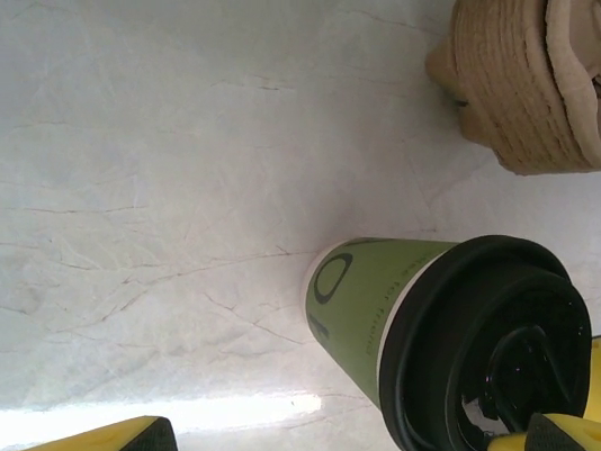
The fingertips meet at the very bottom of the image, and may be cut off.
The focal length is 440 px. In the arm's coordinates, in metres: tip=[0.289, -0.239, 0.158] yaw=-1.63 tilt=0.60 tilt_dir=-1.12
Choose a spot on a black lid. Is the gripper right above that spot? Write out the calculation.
Black lid: at (486, 349)
Spot straight below the gripper: (198, 302)
Gap right in the image ≈ 0.062 m
Gap up in the image ≈ 0.002 m
Image right, in the arm's axes = (cos(yaw), sin(yaw)) = (cos(-1.63), sin(-1.63)) = (-0.059, -0.998)
Image up, in the arm's axes = (-sin(yaw), cos(yaw)) = (0.998, -0.059)
Move = gap right × image right + gap up × image up = 0.062 × (-0.059, -0.998) + 0.002 × (0.998, -0.059) = (-0.002, -0.062) m
New position = tip + move = (0.289, -0.239) + (-0.002, -0.062) = (0.287, -0.301) m
Length of the move = √((-0.002)² + (-0.062)²) = 0.062 m
Lined up (within 0.02 m)? 0.062 ≥ 0.02, so no
